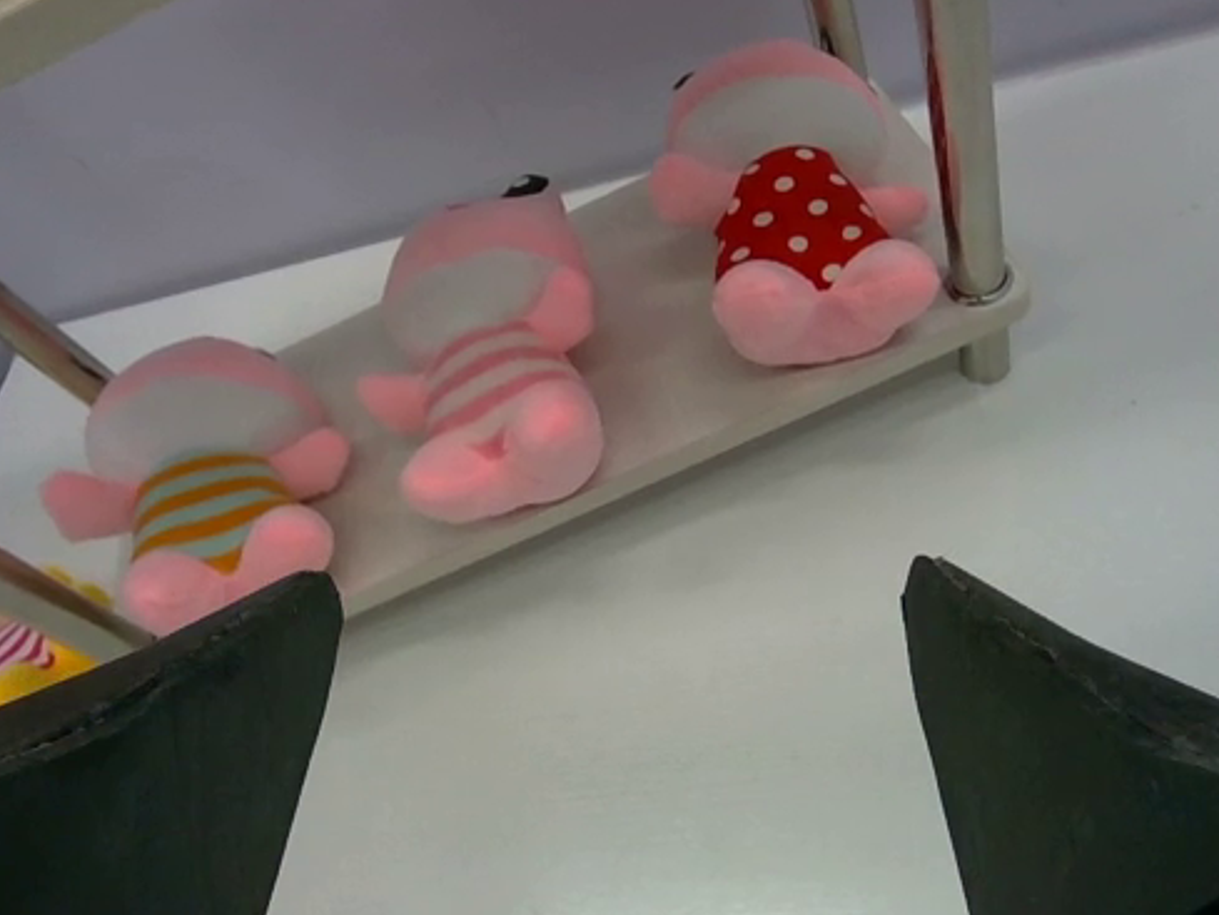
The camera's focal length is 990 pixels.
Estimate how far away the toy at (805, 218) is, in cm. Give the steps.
True size: about 15.5 cm
Opposite edges: (719, 61), (876, 348)
Apparent size = sqrt((876 - 719)^2 + (348 - 61)^2) = 327 px
Distance = focal length * true size / apparent size = 990 * 15.5 / 327 = 46.9 cm
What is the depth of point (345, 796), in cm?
49.5
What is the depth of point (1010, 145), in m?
0.587
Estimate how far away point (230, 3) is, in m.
0.596
